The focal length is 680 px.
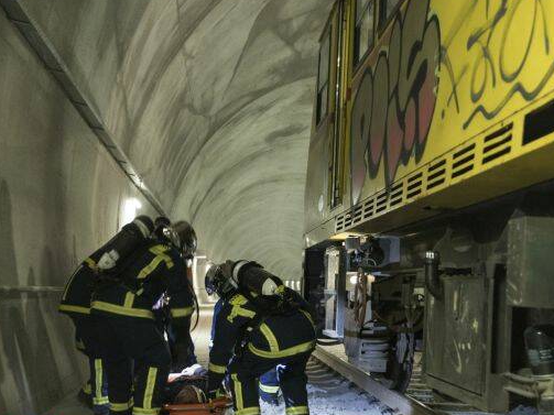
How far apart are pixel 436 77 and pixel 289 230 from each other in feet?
87.1

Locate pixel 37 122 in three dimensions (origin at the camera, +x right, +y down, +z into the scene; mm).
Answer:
(-2072, -735, 5916)

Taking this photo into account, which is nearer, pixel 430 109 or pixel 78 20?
pixel 430 109

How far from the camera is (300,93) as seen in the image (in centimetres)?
1710

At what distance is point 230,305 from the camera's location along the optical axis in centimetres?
539

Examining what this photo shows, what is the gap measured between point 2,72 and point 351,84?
137 inches

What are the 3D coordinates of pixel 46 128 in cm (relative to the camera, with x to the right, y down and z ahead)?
(-209, -72, 619)

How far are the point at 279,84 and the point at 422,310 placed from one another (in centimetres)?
1078

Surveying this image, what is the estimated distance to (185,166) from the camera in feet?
50.7

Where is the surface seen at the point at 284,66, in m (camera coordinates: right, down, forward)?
(0.17, -3.14, 15.19)

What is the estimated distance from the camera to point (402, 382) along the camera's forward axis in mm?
6587

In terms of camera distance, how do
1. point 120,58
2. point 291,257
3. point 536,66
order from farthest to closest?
point 291,257, point 120,58, point 536,66

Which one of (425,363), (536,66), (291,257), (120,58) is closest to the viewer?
(536,66)

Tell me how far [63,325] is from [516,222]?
511 centimetres

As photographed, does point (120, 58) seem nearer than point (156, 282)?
No

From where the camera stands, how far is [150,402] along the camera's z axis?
5344 mm

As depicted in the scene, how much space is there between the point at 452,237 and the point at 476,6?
2003mm

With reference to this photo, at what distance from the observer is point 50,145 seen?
637cm

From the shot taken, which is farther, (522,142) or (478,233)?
(478,233)

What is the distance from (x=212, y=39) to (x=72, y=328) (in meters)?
5.67

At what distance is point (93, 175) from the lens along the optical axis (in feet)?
27.5

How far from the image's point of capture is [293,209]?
90.1ft

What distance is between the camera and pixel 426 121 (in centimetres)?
430
